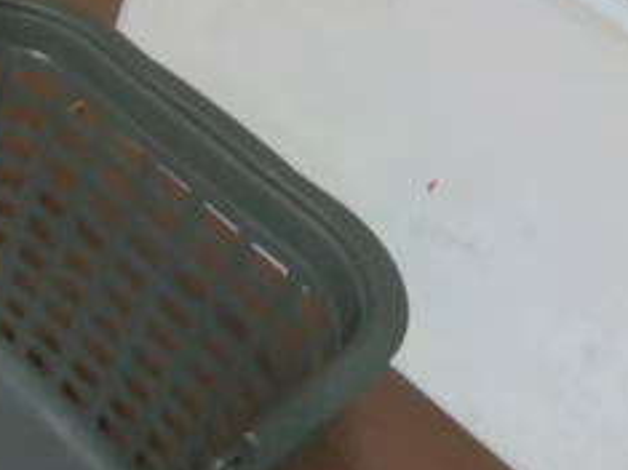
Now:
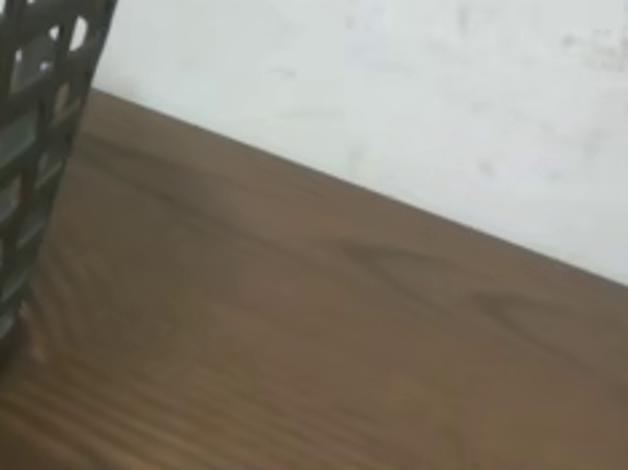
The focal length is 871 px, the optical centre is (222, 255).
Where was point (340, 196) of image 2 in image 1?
[451, 443]
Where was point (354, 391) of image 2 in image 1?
out of view
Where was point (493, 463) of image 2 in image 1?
out of view
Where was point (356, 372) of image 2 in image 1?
out of view
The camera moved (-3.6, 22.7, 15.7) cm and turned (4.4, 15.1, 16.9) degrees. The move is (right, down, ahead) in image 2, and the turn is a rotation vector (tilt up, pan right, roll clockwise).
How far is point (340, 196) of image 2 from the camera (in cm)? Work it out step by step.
Same point in image 1: (451, 443)
Lens distortion: small
Corrected for the turn = (451, 443) rotated by (-4.4, -15.1, -16.9) degrees = (274, 464)
Shift in y = 464 − 196 = 268 px
Pixels from centre = 464 − 255 = 209 px
Depth = (focal length × move down − pixels from centre × move ahead) / shift = (871 × 22.7 − 209 × 15.7) / 268 = (19771.7 − 3281.3) / 268 = 16490.4 / 268 = 61.5 cm
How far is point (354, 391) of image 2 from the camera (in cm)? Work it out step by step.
Same point in image 1: out of view, so can't triangulate
Depth ≈ 42.5 cm
